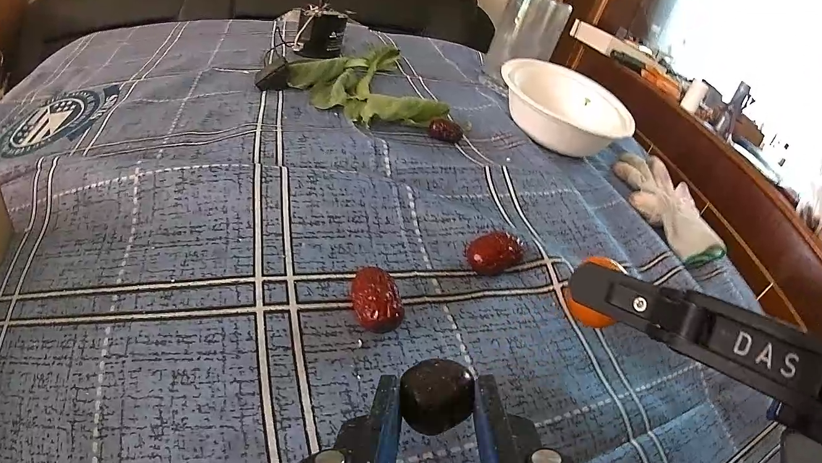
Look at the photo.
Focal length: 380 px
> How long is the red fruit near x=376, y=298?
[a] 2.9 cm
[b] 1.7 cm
[a]
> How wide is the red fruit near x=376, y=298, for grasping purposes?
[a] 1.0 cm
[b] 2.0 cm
[b]
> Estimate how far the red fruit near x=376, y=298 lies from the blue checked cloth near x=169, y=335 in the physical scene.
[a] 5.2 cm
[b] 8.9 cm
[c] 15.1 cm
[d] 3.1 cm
[b]
